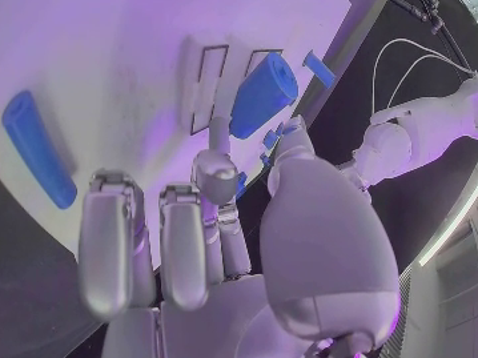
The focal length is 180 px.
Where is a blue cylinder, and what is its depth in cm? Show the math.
Pixel: (272, 87)
Opposite edges: (244, 83), (275, 114)
Apparent size = sqrt((275 - 244)^2 + (114 - 83)^2) = 44 px
True size ≈ 2.9 cm
Distance from the camera = focal length * true size / apparent size = 180 * 2.9 / 44 = 11.9 cm
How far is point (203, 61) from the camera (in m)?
0.089
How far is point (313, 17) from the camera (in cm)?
16.2
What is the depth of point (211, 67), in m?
0.096
